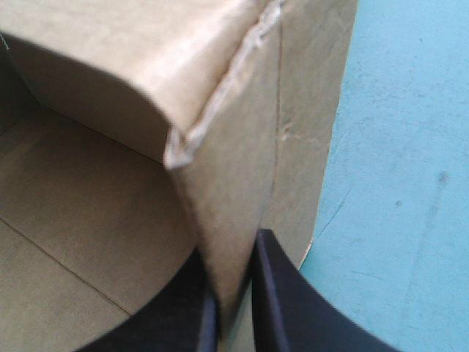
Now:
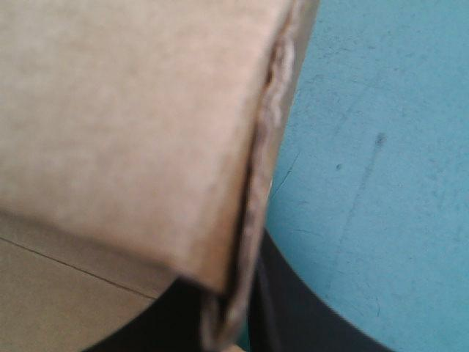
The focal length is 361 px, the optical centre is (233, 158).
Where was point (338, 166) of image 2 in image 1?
[397, 202]
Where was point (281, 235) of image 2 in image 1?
[333, 275]
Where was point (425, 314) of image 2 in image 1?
out of view
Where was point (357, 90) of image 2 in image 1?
[411, 131]
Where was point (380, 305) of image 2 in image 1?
out of view
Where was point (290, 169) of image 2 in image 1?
[342, 203]
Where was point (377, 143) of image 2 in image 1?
[440, 181]
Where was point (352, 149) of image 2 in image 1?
[412, 186]
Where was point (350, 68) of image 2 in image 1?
[401, 112]
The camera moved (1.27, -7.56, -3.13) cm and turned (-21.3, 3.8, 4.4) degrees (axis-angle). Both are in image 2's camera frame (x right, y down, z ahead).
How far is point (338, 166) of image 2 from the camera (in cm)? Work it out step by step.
Match in image 1: (397, 202)
Lens distortion: small
Without the rotation = (397, 202) rotated by (21.3, -3.8, -4.4) degrees = (371, 54)
Parallax in y = 54 - 166 = -112 px
Pixels from centre = 54 - 158 = -104 px
Depth = (focal length * move down - pixels from centre * move ahead) / parallax = (361 * (-7.56) - (-104) * (-3.13)) / (-112) = (-2729.16 - 325.52) / (-112) = -3054.68 / (-112) = 27.3 cm
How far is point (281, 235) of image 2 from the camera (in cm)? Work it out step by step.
Match in image 1: (333, 275)
Lens distortion: small
Without the rotation = (333, 275) rotated by (21.3, -3.8, -4.4) degrees = (307, 130)
Parallax in y = 130 - 235 = -105 px
Pixels from centre = 130 - 158 = -28 px
Depth = (focal length * move down - pixels from centre * move ahead) / parallax = (361 * (-7.56) - (-28) * (-3.13)) / (-105) = (-2729.16 - 87.64) / (-105) = -2816.8 / (-105) = 26.8 cm
